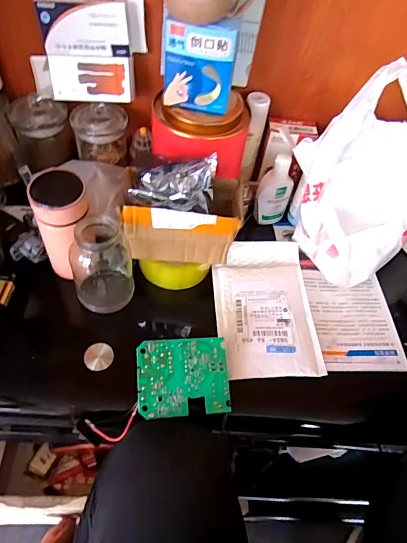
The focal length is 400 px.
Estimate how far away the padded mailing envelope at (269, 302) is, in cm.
52.4
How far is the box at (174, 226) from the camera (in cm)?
50.5
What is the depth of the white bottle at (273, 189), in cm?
59.7
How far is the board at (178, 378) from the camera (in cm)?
44.4
